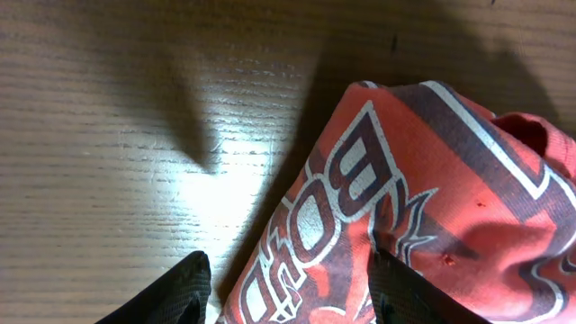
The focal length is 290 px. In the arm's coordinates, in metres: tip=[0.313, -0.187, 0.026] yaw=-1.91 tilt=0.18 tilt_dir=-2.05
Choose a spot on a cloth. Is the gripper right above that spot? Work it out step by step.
Cloth: pixel (435, 181)
Spot straight below the gripper: (282, 248)
Offset right in the picture: about 0.042 m
Offset up in the picture: about 0.032 m
Picture right, in the arm's axes = (cos(yaw), sin(yaw)) = (cos(-1.91), sin(-1.91)) = (-0.333, -0.943)
Picture up, in the arm's axes = (-sin(yaw), cos(yaw)) = (0.943, -0.333)
Move = offset right * picture right + offset up * picture up = 0.042 * (-0.333, -0.943) + 0.032 * (0.943, -0.333) = (0.016, -0.050) m
New position = tip + move = (0.313, -0.187) + (0.016, -0.050) = (0.329, -0.237) m
Distance to move = sqrt(0.016^2 + (-0.050)^2) = 0.052 m
Lined up (within 0.02 m)? 0.052 >= 0.02, so no
